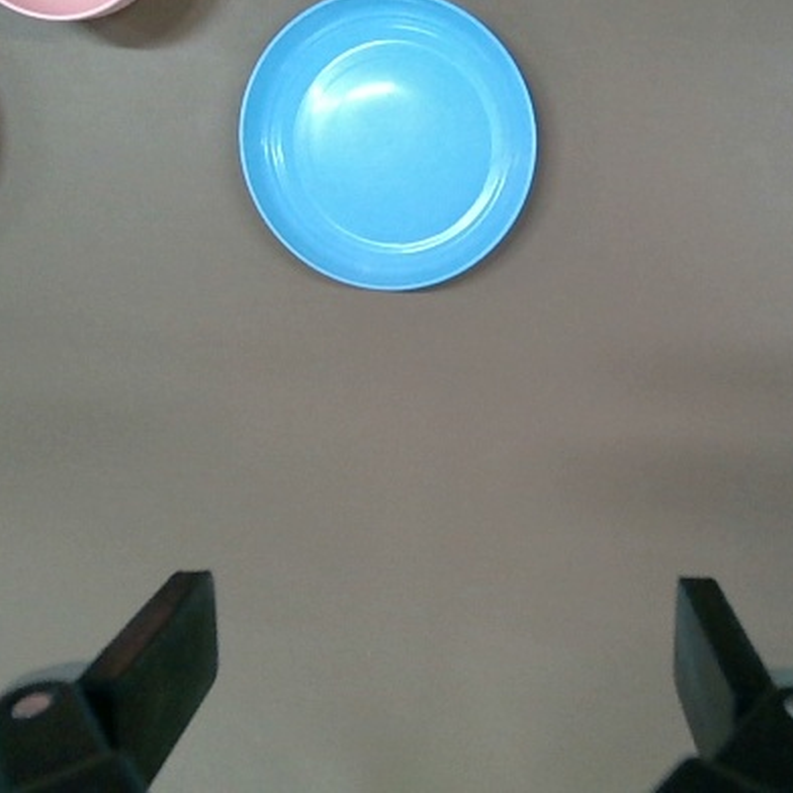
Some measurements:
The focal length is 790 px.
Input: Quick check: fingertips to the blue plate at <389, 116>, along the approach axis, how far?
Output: Still 0.392 metres.
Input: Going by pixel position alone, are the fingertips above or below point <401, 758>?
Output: In the image, the fingertips are above point <401, 758>.
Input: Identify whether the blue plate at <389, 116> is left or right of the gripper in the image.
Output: Left!
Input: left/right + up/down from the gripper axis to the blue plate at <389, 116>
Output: Move 0.065 metres to the left and 0.148 metres up.
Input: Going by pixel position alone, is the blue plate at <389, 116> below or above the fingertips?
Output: In the photo, the blue plate at <389, 116> is above the fingertips.
